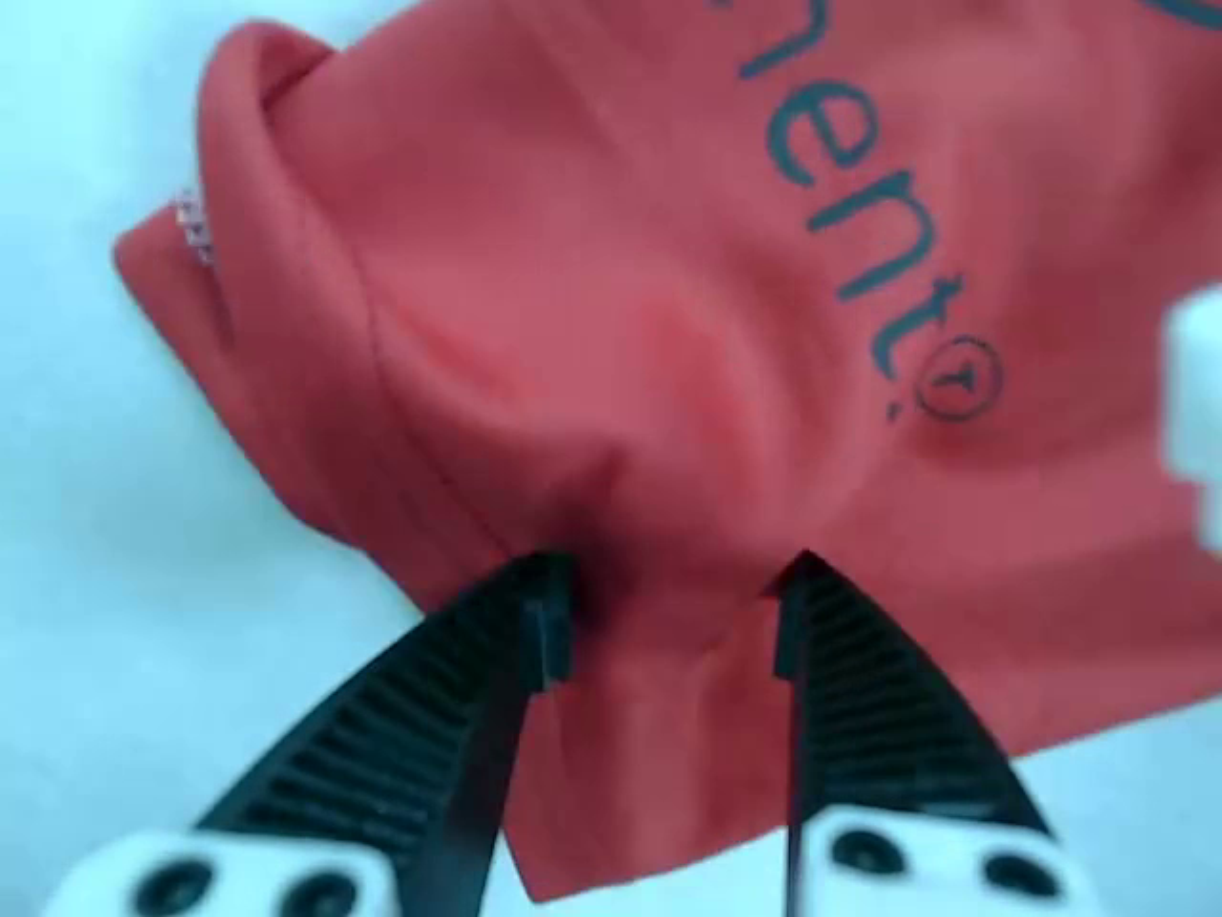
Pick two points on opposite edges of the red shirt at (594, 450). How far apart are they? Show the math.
Real span ≈ 13.7 cm
Endpoints: (245, 450), (1161, 450)
Span in the image = 1161 − 245 = 916 px
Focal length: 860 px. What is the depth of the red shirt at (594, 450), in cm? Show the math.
Depth = focal length × real span ÷ span in the image = 860 × 13.7 ÷ 916 = 12.9 cm
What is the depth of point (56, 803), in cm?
15.7
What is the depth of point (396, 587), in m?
0.138
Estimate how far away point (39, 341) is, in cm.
12.2
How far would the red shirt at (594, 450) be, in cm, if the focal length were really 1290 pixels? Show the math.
Depth = focal length × real span ÷ span in the image = 1290 × 13.7 ÷ 916 = 19.3 cm
